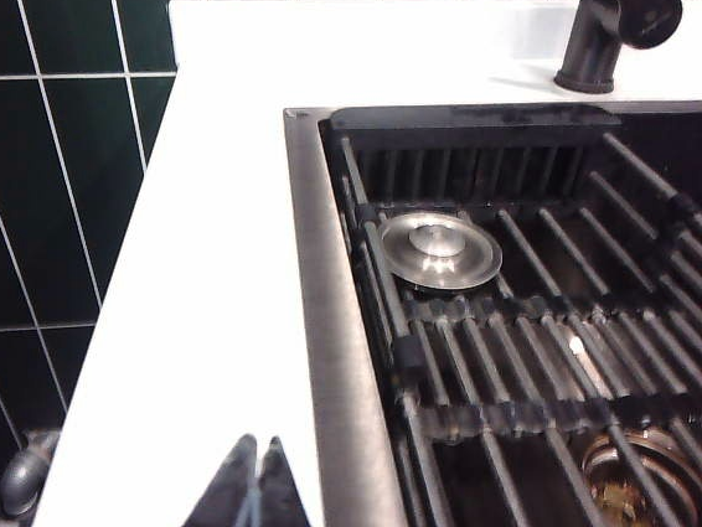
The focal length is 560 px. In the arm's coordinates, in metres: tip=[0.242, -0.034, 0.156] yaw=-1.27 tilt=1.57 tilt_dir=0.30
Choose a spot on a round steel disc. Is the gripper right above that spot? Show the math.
Round steel disc: pixel (438, 248)
Where the gripper would land: below the picture
Error right in the picture ≈ 0.084 m
Error up in the picture ≈ 0.251 m
Picture right, in the arm's axes = (cos(yaw), sin(yaw)) = (cos(-1.27), sin(-1.27)) = (0.296, -0.955)
Picture up, in the arm's axes = (-sin(yaw), cos(yaw)) = (0.955, 0.296)
Move = error right × picture right + error up × picture up = 0.084 × (0.296, -0.955) + 0.251 × (0.955, 0.296) = (0.265, -0.006) m
Target = tip + move = (0.242, -0.034) + (0.265, -0.006) = (0.507, -0.040) m
Distance to move = √(0.265² + (-0.006)²) = 0.265 m
Lined up (within 0.02 m)? 0.265 ≥ 0.02, so no
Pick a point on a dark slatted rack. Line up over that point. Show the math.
Dark slatted rack: pixel (528, 354)
Where the gripper would land: below the picture
Error right in the picture ≈ 0.128 m
Error up in the picture ≈ 0.187 m
Picture right, in the arm's axes = (cos(yaw), sin(yaw)) = (cos(-1.27), sin(-1.27)) = (0.296, -0.955)
Picture up, in the arm's axes = (-sin(yaw), cos(yaw)) = (0.955, 0.296)
Move = error right × picture right + error up × picture up = 0.128 × (0.296, -0.955) + 0.187 × (0.955, 0.296) = (0.216, -0.067) m
Target = tip + move = (0.242, -0.034) + (0.216, -0.067) = (0.458, -0.101) m
Distance to move = √(0.216² + (-0.067)²) = 0.226 m
Lined up before the move (within 0.02 m)? 0.226 ≥ 0.02, so no
